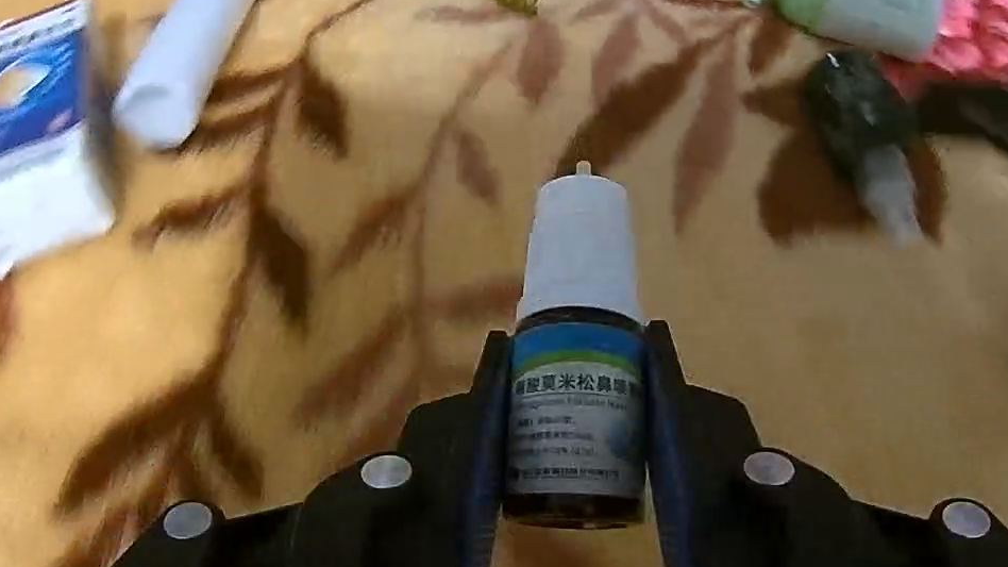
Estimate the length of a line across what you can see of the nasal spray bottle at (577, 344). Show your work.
True size ≈ 2.2 cm
Endpoints: (512, 341), (643, 348)
Apparent size = √((643 - 512)² + (348 - 341)²) = 131 px
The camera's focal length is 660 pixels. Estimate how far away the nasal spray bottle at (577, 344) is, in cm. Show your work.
Depth = focal length × true size / apparent size = 660 × 2.2 / 131 = 11.1 cm
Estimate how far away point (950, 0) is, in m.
0.339
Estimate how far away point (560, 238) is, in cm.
12.1
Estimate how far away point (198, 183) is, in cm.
18.4
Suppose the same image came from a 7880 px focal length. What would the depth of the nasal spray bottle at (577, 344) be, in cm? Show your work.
Depth = focal length × true size / apparent size = 7880 × 2.2 / 131 = 132.3 cm
